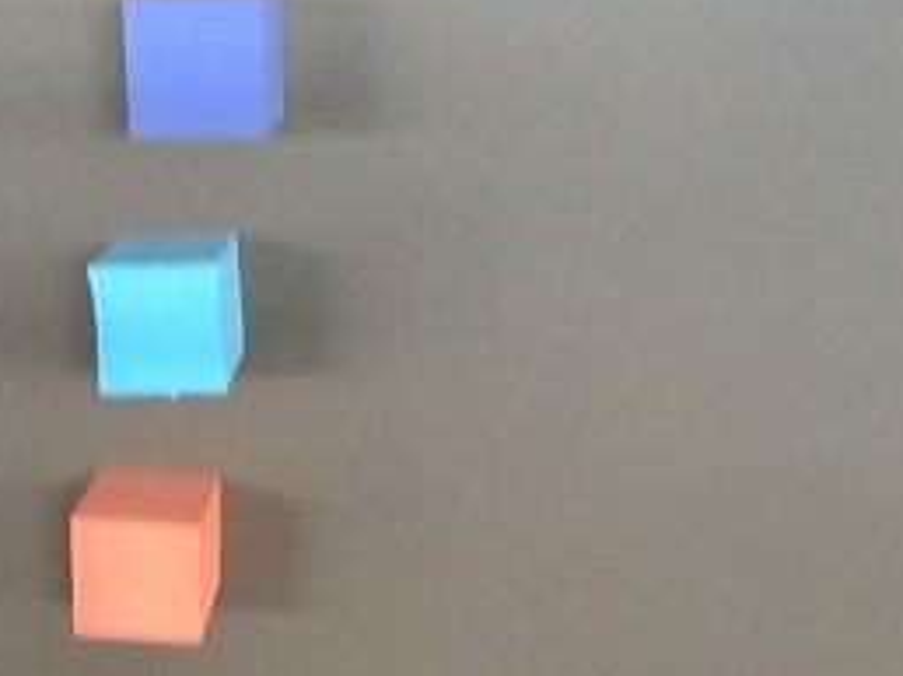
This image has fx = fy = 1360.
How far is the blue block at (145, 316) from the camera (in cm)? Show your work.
Physical size: about 6.4 cm
Edge pixels: (95, 319), (238, 311)
Size in pixels = sqrt((238 - 95)^2 + (319 - 311)^2) = 143 px
Distance = focal length * physical size / size in pixels = 1360 * 6.4 / 143 = 60.9 cm
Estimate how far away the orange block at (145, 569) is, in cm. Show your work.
Physical size: about 8.3 cm
Edge pixels: (145, 471), (145, 642)
Size in pixels = 642 - 471 = 171 px
Distance = focal length * physical size / size in pixels = 1360 * 8.3 / 171 = 66.0 cm
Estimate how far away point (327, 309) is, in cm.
65.9
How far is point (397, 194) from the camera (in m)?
0.641
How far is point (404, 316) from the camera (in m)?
0.655
